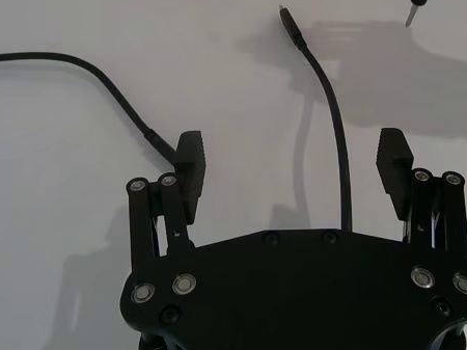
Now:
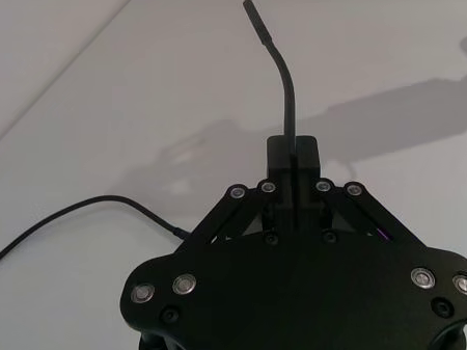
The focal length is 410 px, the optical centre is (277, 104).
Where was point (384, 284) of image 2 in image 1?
on the gripper
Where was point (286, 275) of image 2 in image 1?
on the gripper
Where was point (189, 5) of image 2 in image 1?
out of view
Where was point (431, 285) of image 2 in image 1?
on the gripper
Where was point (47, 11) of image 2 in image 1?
out of view
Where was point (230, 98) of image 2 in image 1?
out of view
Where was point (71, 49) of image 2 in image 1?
out of view
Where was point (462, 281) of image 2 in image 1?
on the gripper
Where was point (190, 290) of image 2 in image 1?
on the gripper
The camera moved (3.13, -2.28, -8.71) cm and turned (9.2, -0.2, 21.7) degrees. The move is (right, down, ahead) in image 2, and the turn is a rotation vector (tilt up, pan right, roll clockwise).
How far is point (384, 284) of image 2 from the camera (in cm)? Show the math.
Match in image 1: it moves with the camera, so can't triangulate
Depth by eye ≈ 9.8 cm
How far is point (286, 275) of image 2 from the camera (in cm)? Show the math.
Match in image 1: it moves with the camera, so can't triangulate
Depth by eye ≈ 10.1 cm
